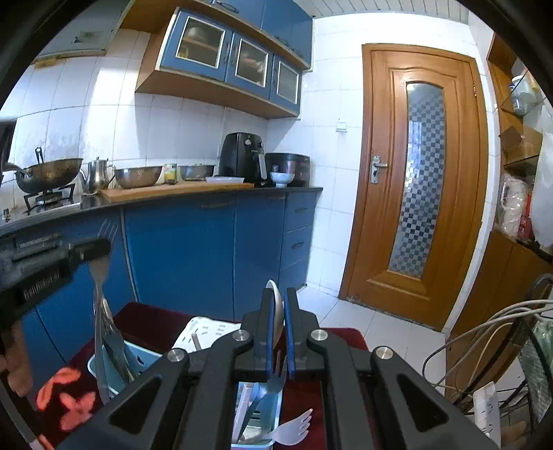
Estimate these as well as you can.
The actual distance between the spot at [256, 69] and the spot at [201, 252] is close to 1.09 meters.
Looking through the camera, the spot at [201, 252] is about 0.79 meters away.
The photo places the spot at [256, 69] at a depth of 0.95 meters.
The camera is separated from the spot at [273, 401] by 0.15 meters.
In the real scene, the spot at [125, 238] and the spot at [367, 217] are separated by 1.32 meters, point to point.
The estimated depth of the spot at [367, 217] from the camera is 1.31 meters.
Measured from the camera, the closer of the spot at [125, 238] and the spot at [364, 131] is the spot at [125, 238].
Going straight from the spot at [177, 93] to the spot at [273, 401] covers 1.33 meters.
